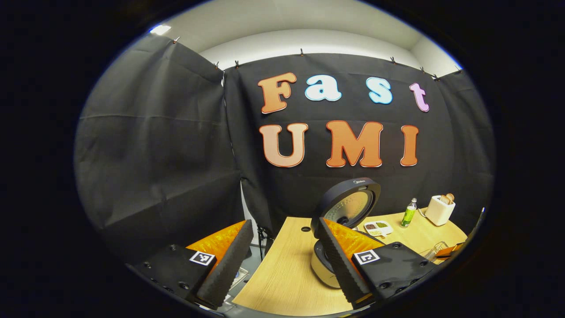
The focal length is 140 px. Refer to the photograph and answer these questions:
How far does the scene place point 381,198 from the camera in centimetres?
76.7

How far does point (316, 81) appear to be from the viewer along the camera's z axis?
0.795m

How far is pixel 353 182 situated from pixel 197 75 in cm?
107.4

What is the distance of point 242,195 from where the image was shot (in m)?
1.086

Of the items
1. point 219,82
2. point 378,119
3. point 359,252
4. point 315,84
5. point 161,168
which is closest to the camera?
point 359,252

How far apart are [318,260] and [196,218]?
0.605m

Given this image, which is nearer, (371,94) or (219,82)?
(371,94)

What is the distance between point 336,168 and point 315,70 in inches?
30.69

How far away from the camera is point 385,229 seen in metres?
0.558

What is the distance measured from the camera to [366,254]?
0.201 ft

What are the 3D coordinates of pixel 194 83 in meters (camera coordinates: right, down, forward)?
(-0.556, -0.547, 0.626)

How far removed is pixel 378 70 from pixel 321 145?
0.823 m

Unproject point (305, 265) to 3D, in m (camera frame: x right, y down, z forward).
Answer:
(0.093, 0.505, 0.435)

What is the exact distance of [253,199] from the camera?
1.085 metres

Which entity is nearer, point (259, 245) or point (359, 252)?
point (359, 252)

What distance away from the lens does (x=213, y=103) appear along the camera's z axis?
2.721ft

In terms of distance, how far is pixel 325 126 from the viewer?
0.819m

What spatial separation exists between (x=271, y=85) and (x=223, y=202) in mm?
960

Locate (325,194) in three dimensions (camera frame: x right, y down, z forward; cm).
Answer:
(11.5, 10.3, 36.1)

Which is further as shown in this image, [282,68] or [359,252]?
[282,68]

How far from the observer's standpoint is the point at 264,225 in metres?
1.142

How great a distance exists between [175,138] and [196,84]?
444 mm

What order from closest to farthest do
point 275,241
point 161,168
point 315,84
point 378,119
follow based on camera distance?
point 161,168
point 275,241
point 378,119
point 315,84
